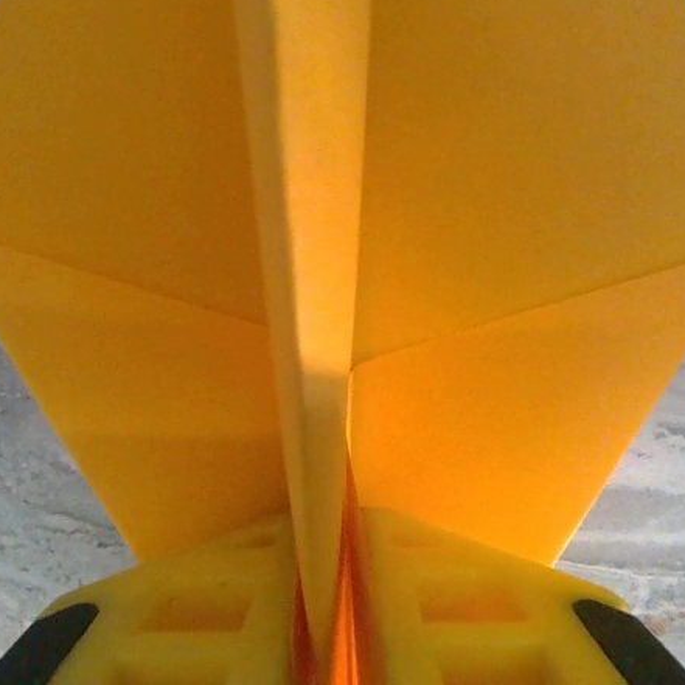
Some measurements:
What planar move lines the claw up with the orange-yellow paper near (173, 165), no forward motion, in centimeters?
Left 2.2cm and up 5.4cm.
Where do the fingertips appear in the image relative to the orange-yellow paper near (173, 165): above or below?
Below.
